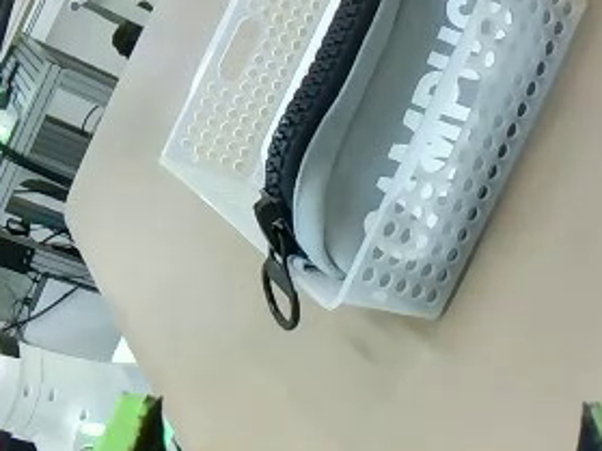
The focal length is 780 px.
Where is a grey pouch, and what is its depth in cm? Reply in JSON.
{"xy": [337, 128], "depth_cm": 39.1}
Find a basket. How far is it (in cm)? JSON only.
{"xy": [458, 143], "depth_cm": 37.9}
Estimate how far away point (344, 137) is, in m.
0.396
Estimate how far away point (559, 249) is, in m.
0.361
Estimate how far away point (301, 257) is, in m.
0.392
